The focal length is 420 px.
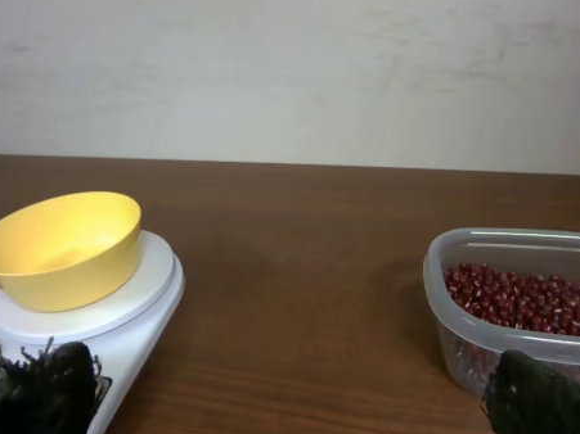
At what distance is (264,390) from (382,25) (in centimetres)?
45.4

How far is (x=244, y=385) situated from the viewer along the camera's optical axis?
295mm

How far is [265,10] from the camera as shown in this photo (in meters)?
0.54

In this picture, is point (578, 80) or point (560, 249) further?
point (578, 80)

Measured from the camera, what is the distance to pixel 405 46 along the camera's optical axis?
53.1cm

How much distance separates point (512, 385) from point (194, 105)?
0.60m

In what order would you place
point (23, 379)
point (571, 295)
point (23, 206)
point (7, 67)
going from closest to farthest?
point (23, 379) → point (571, 295) → point (23, 206) → point (7, 67)

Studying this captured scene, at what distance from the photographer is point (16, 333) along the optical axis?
300mm

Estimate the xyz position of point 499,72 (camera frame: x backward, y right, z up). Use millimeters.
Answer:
(-526, 269, 186)

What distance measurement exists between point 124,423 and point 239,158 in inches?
17.31

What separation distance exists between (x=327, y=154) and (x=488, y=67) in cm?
24.1

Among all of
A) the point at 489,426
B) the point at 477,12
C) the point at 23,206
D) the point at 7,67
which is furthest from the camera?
the point at 7,67

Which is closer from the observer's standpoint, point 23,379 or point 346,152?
point 23,379

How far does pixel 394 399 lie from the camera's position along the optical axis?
27.8 cm

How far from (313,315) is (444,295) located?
0.410 ft

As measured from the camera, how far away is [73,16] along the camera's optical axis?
0.58 metres

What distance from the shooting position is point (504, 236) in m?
0.31

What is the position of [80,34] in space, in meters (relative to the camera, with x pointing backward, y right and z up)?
(-0.596, -0.299, 0.262)

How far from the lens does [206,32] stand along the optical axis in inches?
22.26

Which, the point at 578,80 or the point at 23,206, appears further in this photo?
the point at 23,206

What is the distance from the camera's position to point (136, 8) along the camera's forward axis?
56.5cm

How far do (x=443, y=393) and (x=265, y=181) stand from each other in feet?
1.24

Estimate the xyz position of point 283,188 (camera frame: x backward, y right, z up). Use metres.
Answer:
(-0.565, -0.008, 0.039)
